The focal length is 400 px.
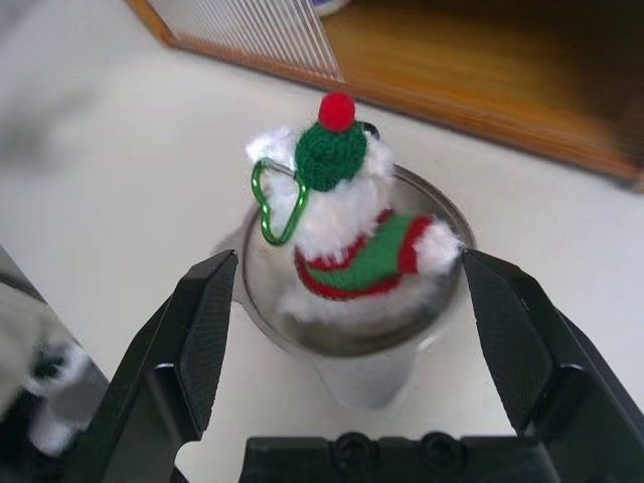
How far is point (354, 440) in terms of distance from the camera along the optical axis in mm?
63

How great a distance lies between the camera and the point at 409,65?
11.02 inches

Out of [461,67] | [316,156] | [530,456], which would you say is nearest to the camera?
[530,456]

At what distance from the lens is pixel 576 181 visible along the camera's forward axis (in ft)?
0.747

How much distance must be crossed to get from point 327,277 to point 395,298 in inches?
1.35

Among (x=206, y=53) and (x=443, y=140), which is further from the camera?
(x=206, y=53)

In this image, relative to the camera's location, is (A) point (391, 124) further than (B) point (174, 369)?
Yes

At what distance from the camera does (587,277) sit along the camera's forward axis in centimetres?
20.6

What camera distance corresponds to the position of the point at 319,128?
0.163m

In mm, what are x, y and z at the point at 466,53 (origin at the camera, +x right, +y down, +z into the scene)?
(101, -126, 266)

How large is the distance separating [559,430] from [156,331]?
0.251ft

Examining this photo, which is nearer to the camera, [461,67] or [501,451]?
[501,451]

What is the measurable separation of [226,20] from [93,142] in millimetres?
206

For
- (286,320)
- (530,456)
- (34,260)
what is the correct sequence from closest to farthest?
(530,456)
(286,320)
(34,260)

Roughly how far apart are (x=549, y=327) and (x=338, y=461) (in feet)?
0.151

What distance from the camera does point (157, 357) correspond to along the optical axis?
69 mm

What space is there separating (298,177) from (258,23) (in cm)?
19.2

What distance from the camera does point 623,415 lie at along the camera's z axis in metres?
0.060

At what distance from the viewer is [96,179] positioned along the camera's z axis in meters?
0.397

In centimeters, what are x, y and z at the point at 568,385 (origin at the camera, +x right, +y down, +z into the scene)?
(4.4, 2.5, 6.8)

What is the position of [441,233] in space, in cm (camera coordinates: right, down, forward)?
(5.3, -0.3, 16.7)

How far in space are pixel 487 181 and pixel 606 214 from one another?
0.215 feet

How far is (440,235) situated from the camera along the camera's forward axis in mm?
167
